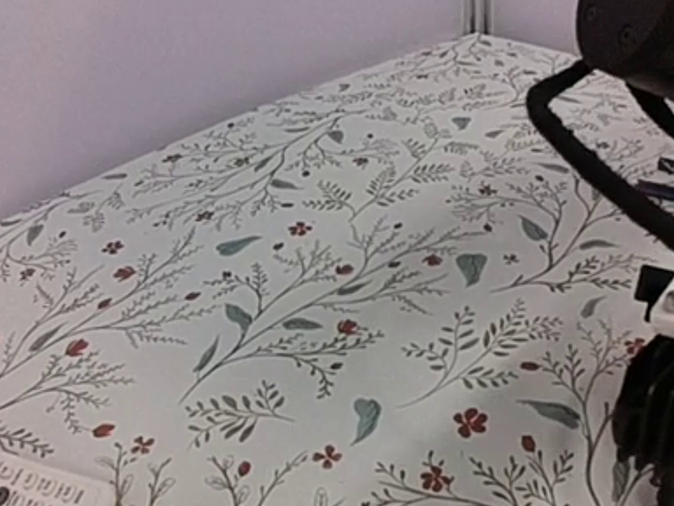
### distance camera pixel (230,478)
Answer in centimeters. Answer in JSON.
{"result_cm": 25.5}

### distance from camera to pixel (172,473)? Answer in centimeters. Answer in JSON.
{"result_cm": 26.0}

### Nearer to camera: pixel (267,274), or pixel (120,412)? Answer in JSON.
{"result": "pixel (120,412)"}

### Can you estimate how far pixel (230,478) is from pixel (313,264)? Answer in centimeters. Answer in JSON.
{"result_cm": 16.2}

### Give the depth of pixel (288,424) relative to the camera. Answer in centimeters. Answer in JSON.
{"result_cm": 27.9}

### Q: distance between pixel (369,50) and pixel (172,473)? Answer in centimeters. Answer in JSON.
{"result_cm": 60.7}

